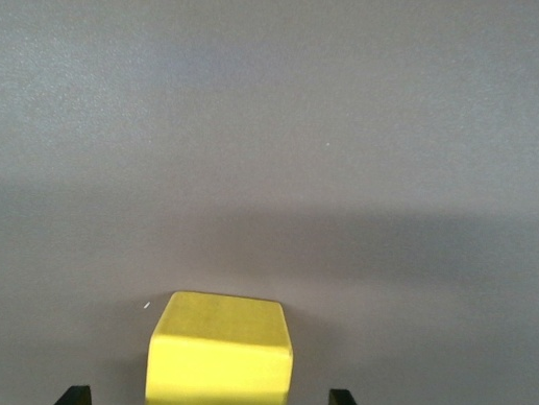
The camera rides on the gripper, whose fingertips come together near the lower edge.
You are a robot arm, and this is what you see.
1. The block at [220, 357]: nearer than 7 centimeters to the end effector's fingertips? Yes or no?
Yes
